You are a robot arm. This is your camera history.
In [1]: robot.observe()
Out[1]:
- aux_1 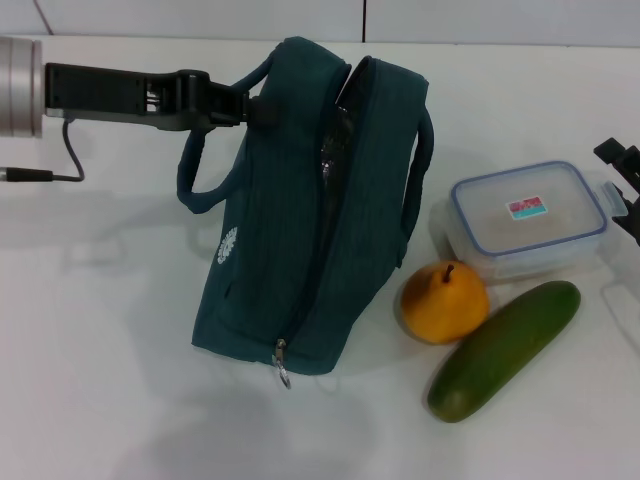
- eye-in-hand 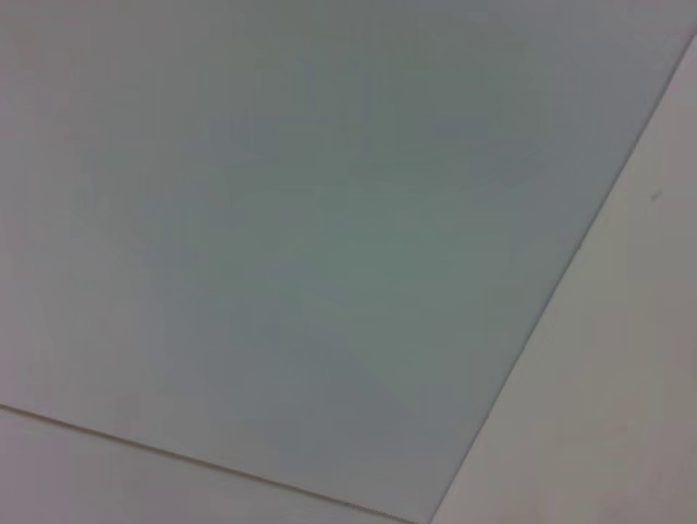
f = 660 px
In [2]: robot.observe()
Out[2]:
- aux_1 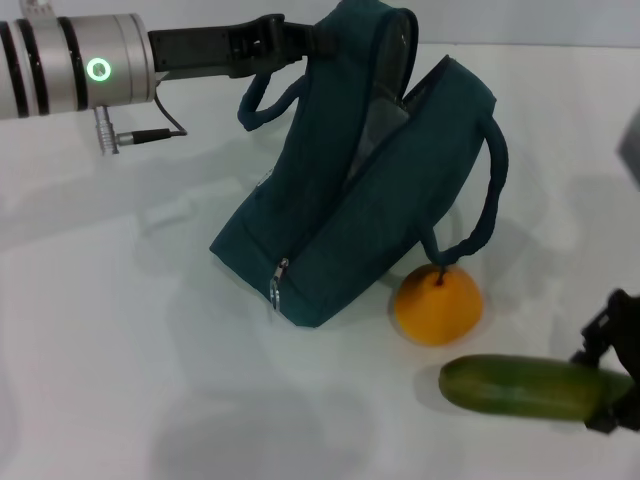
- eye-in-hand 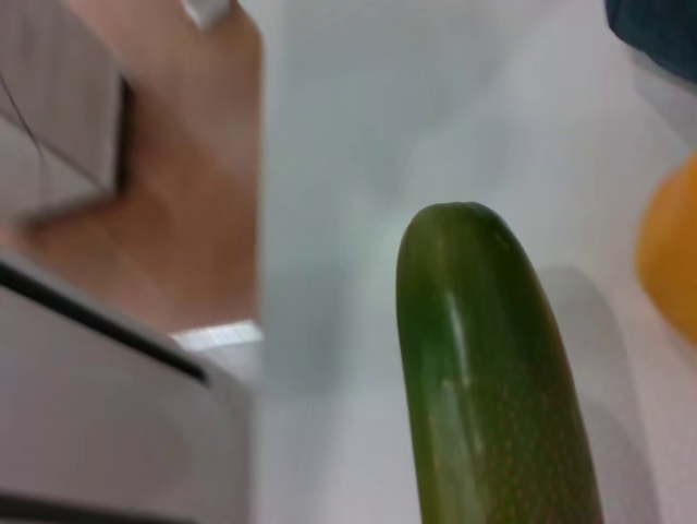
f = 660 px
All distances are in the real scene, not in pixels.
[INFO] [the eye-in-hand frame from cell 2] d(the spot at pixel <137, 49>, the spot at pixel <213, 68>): 248mm
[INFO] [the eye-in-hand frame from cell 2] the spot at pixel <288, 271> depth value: 319mm
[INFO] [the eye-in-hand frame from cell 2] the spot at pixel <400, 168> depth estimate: 317mm
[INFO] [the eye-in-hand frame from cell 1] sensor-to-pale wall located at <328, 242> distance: 426mm
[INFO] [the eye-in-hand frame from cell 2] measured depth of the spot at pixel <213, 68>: 1574mm
